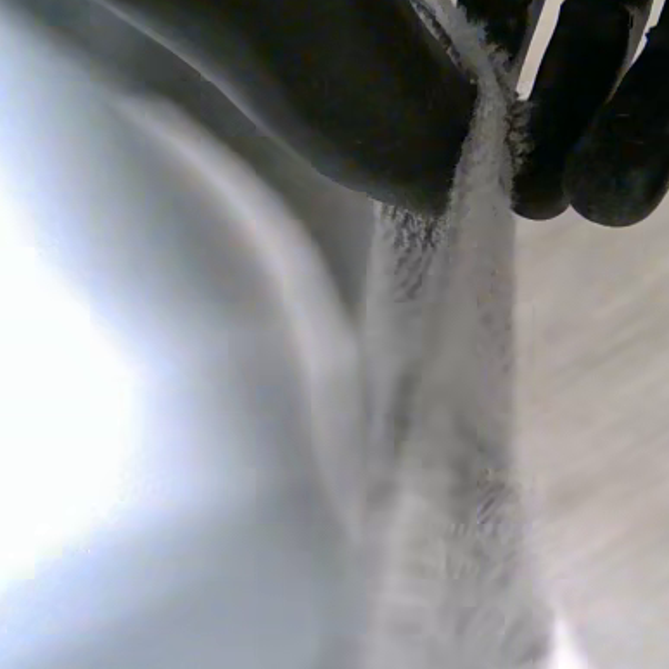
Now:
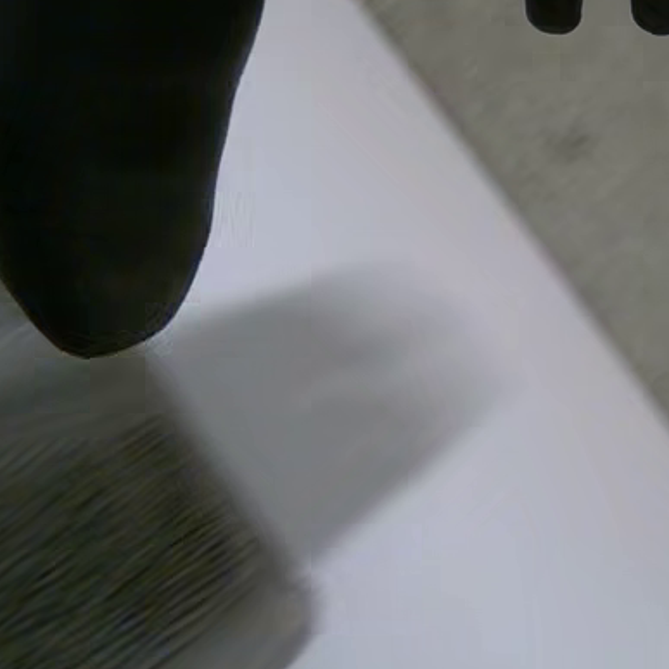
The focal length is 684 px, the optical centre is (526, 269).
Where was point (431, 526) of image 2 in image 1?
out of view
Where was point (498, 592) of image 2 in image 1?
out of view
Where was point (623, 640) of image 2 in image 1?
out of view
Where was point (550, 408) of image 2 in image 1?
out of view
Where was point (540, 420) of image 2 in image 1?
out of view
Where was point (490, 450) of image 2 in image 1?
out of view
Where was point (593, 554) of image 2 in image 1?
out of view
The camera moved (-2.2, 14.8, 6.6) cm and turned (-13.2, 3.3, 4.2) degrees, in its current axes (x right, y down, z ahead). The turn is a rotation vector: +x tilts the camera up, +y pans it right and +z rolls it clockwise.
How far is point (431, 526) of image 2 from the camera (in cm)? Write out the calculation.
Match in image 1: out of view, so can't triangulate
Depth: about 30.4 cm
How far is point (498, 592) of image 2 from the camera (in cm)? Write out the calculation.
Match in image 1: out of view, so can't triangulate
Depth: about 31.0 cm
